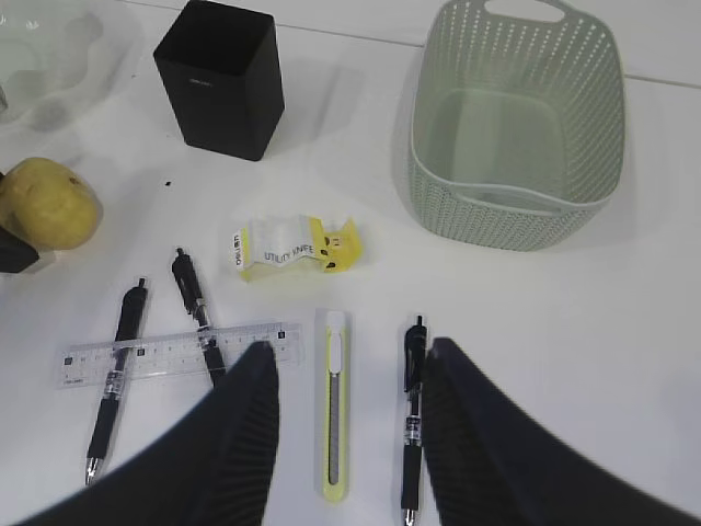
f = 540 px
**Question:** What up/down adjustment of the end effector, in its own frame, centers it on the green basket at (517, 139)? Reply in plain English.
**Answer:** It's 0.048 m down.

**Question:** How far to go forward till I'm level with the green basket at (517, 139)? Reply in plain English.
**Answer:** Still 0.394 m.

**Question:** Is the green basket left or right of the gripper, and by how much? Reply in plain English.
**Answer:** Looks like 0.167 m to the right.

